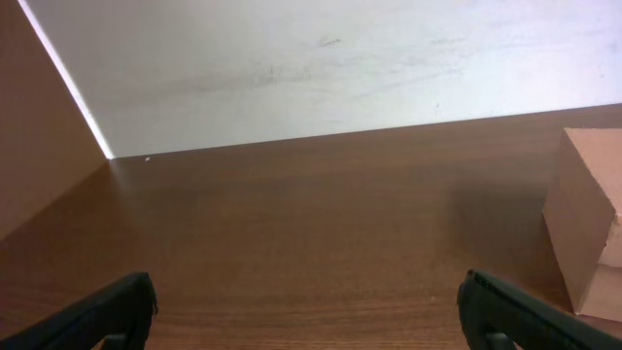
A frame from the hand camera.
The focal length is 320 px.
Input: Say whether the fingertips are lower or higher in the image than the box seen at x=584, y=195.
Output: lower
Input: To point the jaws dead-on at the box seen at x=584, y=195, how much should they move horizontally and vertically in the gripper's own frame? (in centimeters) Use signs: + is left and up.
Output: (-21.5, -5.0)
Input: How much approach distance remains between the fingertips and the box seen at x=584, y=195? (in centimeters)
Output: 14.4
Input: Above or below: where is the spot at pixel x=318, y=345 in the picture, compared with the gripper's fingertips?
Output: below
